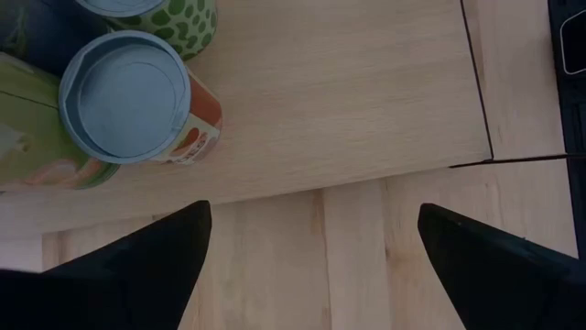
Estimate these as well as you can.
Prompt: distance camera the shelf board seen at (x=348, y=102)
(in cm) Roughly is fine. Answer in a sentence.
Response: The camera is 20 centimeters from the shelf board seen at (x=348, y=102).

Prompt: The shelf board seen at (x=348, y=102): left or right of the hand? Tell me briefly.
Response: Right, judging by the image.

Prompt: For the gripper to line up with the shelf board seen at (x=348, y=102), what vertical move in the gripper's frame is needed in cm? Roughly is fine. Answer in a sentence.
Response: It's 3 centimeters up.

